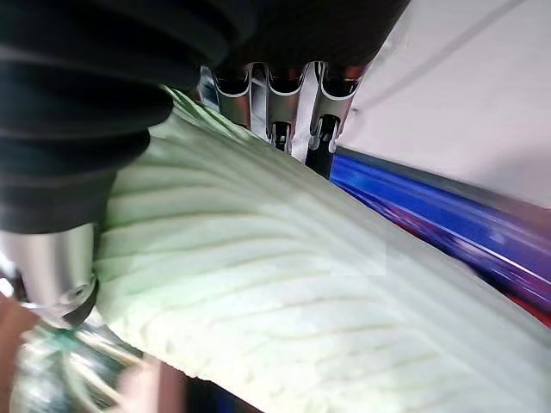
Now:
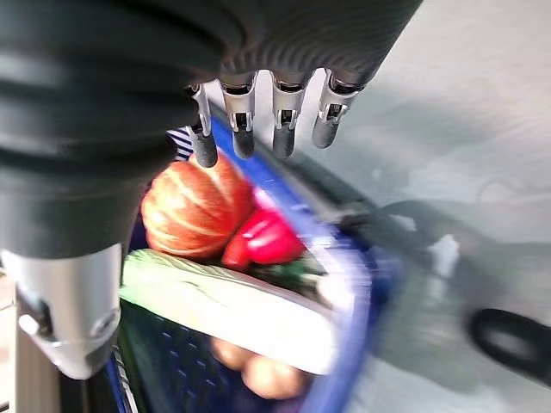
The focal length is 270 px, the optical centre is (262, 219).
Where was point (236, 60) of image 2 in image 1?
on the gripper
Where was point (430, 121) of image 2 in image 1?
out of view
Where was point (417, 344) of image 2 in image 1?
out of view
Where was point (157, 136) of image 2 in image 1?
on the gripper
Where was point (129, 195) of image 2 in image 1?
on the gripper
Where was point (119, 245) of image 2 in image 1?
on the gripper
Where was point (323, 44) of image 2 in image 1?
on the gripper
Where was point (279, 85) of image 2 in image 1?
on the gripper
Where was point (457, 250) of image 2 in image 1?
out of view
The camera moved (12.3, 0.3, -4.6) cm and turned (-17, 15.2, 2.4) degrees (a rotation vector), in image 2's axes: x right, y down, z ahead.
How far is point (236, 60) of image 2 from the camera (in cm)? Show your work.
Same point in image 1: it moves with the camera, so can't triangulate
Estimated depth ≈ 7.2 cm
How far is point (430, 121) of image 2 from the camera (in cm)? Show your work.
Same point in image 1: out of view, so can't triangulate
Estimated depth ≈ 50.1 cm
